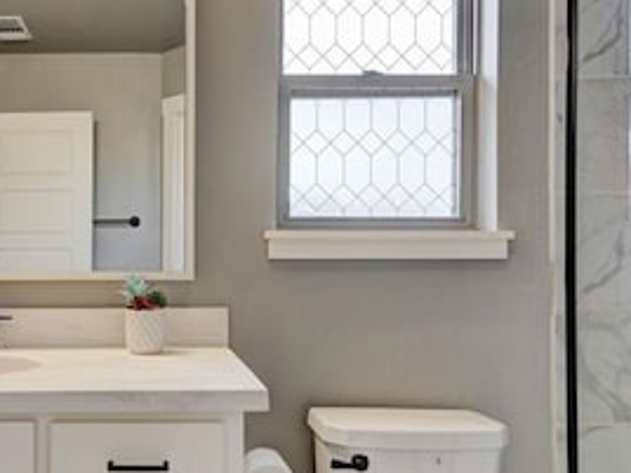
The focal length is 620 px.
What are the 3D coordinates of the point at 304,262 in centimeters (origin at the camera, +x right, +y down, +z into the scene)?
(-4, 7, 156)

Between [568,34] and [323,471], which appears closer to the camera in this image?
[323,471]

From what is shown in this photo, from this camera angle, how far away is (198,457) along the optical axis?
0.95 metres

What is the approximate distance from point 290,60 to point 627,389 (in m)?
1.13

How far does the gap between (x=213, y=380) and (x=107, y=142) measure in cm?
68

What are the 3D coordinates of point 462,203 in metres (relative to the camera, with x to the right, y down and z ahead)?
(0.35, -0.08, 1.74)

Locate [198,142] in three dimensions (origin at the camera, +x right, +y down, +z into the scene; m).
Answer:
(-0.30, -0.23, 1.51)

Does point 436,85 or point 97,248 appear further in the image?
point 436,85

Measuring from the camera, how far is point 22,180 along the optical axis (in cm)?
136

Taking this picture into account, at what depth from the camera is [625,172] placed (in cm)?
169

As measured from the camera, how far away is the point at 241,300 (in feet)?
4.95

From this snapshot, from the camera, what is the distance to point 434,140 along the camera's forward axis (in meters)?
1.75

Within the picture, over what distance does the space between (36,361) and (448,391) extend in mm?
992

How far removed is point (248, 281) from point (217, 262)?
0.29ft

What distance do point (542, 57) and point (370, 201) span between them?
0.52 m

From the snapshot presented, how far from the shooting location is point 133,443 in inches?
36.5

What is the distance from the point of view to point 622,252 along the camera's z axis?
1.68 meters

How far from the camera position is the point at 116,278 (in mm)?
1419

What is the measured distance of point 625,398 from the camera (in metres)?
1.66

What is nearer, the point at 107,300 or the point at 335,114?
the point at 107,300

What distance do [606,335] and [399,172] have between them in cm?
61
